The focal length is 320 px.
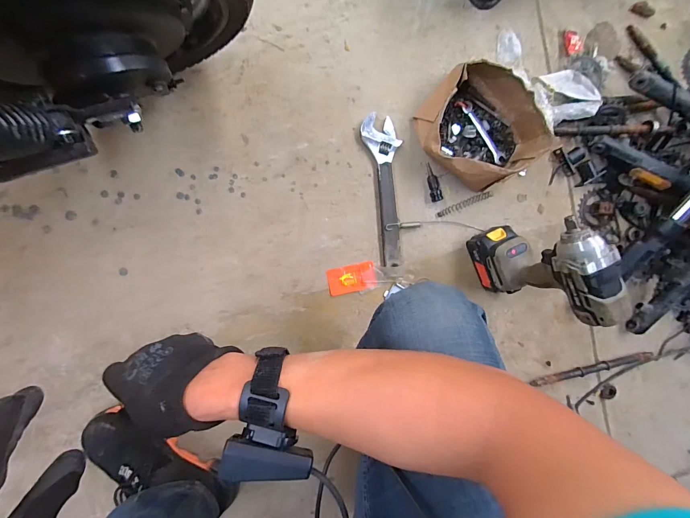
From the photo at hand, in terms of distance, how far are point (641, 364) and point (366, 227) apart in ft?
2.272

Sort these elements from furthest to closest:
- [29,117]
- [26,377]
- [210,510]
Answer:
[26,377]
[210,510]
[29,117]

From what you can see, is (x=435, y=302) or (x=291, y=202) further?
(x=291, y=202)

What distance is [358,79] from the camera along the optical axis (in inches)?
23.16

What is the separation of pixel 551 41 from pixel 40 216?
38.71 inches

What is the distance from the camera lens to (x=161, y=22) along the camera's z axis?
14.07 inches

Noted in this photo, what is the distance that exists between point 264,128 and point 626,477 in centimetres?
60.3

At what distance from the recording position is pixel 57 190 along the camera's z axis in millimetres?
527

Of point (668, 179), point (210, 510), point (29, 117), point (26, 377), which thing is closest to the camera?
point (29, 117)

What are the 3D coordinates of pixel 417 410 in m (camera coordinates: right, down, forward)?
(0.048, 0.100, 0.212)

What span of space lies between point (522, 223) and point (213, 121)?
615mm

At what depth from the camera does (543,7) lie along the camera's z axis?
63.2 centimetres

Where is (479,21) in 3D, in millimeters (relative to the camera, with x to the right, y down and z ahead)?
(252, -445, 606)

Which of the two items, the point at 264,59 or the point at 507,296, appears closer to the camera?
the point at 264,59

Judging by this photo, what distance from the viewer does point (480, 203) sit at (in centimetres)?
63.4

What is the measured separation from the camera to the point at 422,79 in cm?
60.0

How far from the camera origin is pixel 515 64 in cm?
63.0

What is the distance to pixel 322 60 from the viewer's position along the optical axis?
578 mm

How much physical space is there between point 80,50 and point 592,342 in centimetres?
95.8

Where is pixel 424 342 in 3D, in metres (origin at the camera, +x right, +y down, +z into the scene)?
(0.071, 0.074, 0.286)

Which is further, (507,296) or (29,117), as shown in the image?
(507,296)

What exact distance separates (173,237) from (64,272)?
0.593ft

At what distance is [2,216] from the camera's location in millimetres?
518
